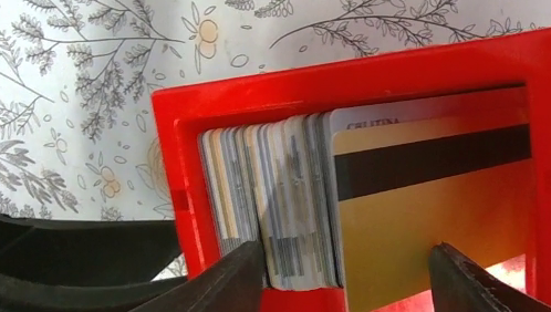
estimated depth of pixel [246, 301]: 4.8 in
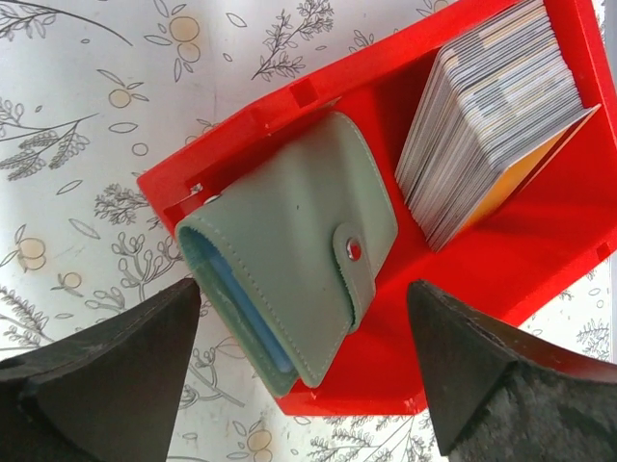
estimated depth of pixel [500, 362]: 3.1 in
